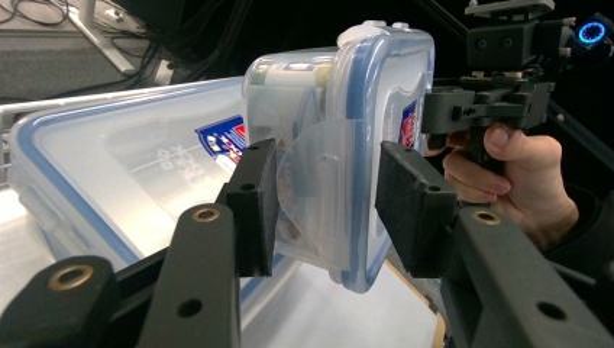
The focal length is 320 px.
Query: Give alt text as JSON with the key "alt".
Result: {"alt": "Black gripper jaws around a small clear plastic container with a blue-edged lid, beside a larger clear container, with a hand holding a device at right"}
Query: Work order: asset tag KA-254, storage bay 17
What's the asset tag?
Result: KA-254
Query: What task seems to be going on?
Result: A hand-held gripper is grasping a small clear container near a larger one.
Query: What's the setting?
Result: An indoor workspace with cables in the background
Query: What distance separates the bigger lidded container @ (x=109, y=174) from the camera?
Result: 13.5 centimeters
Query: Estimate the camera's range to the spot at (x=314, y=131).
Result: 11.8 centimeters
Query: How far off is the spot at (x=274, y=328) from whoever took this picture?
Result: 41.3 centimeters
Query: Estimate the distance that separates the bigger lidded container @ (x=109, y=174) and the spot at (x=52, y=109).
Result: 4.4 centimeters
